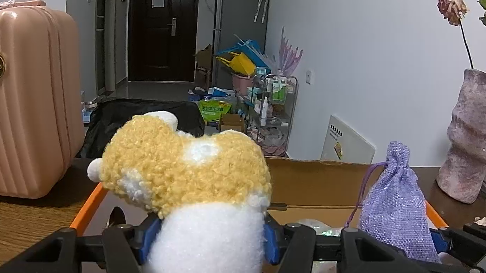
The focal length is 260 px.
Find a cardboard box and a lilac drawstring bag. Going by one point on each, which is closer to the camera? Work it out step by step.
Cardboard box: at (229, 120), depth ~ 213.1 cm
Lilac drawstring bag: at (394, 207), depth ~ 15.5 cm
Compare the depths: 15.5 < 213.1
Closer: lilac drawstring bag
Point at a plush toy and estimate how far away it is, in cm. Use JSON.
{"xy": [208, 188], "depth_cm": 12.1}
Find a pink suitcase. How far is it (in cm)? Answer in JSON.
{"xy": [7, 133], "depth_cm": 22.4}
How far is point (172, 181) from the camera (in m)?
0.126
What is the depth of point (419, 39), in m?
0.627
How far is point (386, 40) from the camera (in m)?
0.815
